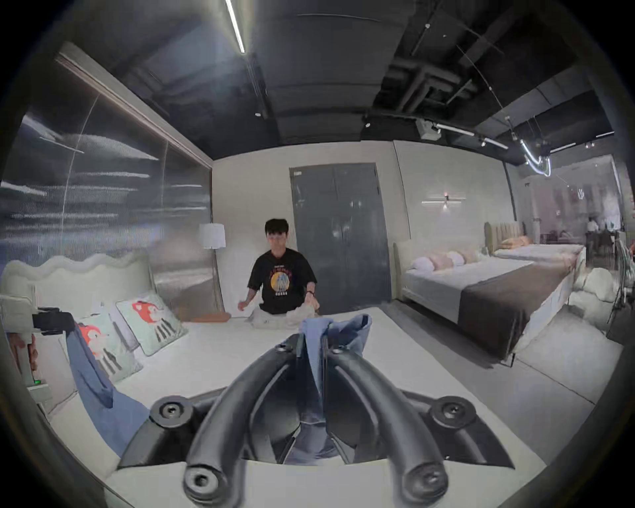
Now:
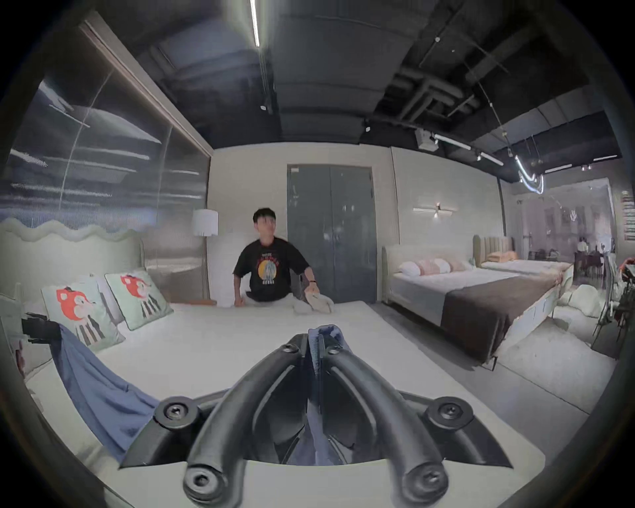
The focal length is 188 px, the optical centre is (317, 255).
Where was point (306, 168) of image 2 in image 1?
[309, 170]
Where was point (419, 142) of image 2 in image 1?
[421, 133]
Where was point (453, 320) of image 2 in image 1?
[470, 317]
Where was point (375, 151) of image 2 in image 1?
[377, 147]
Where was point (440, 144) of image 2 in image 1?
[442, 133]
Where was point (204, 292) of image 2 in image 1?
[217, 303]
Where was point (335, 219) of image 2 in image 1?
[343, 219]
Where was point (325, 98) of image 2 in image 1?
[320, 97]
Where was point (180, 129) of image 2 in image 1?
[176, 144]
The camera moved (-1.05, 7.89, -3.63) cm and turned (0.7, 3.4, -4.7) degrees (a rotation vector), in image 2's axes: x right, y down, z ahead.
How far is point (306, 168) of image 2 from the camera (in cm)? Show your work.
In image 1: (309, 170)
Lens distortion: small
With the camera's turn undone = (309, 170) rotated by (-0.7, -3.4, 4.7) degrees = (305, 172)
Shift in y = 172 - 168 = 4 px, too small to triangulate
Depth ≈ 289.0 cm
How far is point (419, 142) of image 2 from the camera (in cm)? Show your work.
In image 1: (421, 133)
Lens distortion: too large to triangulate
Depth ≈ 297.0 cm
